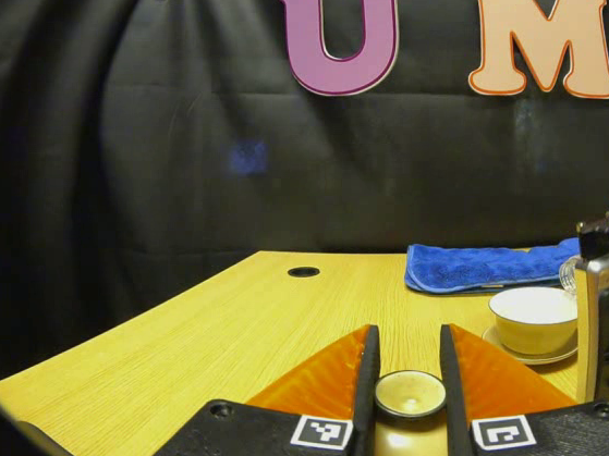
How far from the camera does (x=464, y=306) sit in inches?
14.95

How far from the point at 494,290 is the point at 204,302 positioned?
0.381 meters

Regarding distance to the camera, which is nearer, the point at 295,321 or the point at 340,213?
the point at 295,321

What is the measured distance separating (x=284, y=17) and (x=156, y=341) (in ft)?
2.172

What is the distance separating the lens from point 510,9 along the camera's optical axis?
1.399ft

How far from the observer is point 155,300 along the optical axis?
67.9 centimetres

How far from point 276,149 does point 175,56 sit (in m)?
0.312

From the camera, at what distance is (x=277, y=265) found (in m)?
0.648

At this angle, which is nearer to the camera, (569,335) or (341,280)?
(569,335)

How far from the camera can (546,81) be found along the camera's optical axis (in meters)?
0.456

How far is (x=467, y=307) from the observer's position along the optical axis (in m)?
0.375

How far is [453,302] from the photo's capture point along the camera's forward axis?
0.397 m

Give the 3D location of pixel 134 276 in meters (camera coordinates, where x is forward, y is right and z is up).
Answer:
(0.656, -0.357, -0.123)

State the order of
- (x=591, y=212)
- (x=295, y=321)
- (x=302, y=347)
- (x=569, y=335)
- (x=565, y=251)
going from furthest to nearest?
1. (x=591, y=212)
2. (x=565, y=251)
3. (x=295, y=321)
4. (x=302, y=347)
5. (x=569, y=335)

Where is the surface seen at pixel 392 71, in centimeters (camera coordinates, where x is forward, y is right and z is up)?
(54.8, 14.6, 31.8)

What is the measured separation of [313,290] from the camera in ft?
1.630

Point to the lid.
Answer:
(410, 394)

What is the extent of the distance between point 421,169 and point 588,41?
18.06 inches
